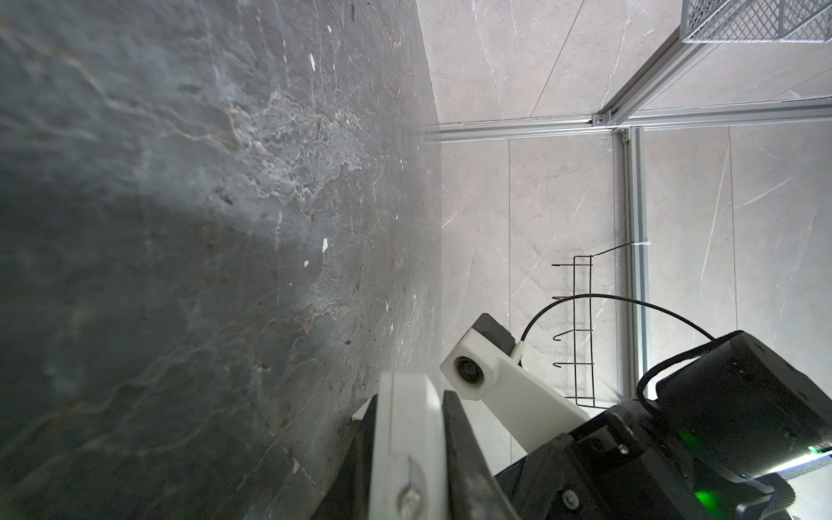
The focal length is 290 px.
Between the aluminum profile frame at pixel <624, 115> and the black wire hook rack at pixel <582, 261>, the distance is 32.8 cm.
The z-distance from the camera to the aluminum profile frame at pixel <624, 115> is 66.3 cm.
